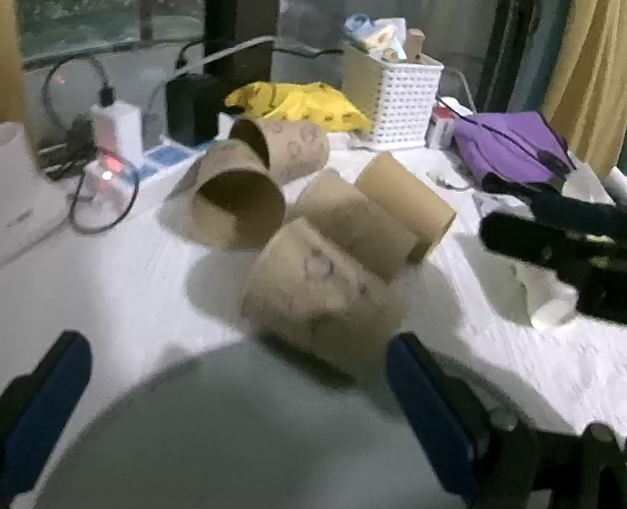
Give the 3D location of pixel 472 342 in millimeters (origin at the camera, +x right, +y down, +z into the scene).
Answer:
(122, 66, 274)

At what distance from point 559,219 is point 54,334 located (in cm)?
32.9

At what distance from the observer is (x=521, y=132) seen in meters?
0.514

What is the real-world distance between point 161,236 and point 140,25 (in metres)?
0.296

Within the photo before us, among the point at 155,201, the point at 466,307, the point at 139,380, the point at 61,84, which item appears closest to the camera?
the point at 139,380

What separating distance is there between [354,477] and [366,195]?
206 millimetres

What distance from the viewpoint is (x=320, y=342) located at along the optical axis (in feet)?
0.689

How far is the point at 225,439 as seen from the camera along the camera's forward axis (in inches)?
7.48

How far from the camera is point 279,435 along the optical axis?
0.651 feet

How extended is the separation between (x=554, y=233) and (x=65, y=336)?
0.588 ft

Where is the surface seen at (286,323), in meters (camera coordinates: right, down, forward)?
(-0.014, 0.038, 0.214)

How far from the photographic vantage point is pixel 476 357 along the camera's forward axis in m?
0.264

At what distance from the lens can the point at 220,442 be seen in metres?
0.188

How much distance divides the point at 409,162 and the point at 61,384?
451 mm

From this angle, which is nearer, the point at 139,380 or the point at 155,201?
the point at 139,380

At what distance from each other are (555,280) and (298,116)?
0.972 ft

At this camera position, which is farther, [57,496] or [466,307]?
[466,307]

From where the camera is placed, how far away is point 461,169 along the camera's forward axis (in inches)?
18.35

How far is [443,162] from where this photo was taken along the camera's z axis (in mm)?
478

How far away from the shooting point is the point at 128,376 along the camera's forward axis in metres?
0.206

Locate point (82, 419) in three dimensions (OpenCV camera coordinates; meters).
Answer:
(-0.123, 0.096, 0.177)

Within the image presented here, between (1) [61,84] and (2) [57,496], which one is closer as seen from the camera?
(2) [57,496]

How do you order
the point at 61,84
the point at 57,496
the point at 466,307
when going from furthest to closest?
the point at 61,84 → the point at 466,307 → the point at 57,496
